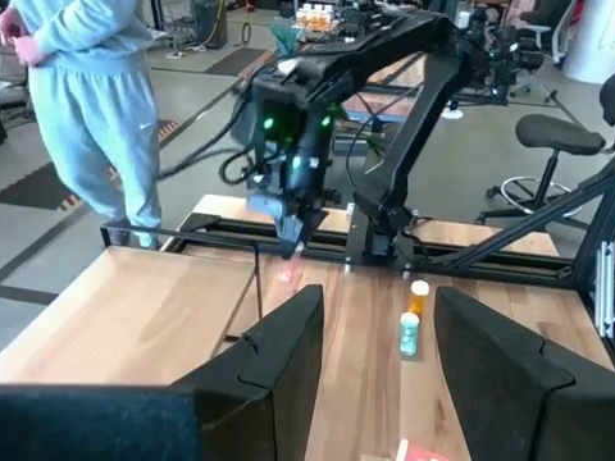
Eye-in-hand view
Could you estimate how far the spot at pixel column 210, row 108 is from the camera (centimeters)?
About 391.1 cm
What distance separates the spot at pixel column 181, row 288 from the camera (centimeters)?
About 49.6 cm
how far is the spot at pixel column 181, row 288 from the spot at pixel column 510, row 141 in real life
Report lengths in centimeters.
About 345.1 cm
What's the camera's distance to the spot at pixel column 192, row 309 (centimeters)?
About 46.9 cm
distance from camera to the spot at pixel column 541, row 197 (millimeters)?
About 2333 mm
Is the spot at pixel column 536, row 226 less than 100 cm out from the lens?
Yes
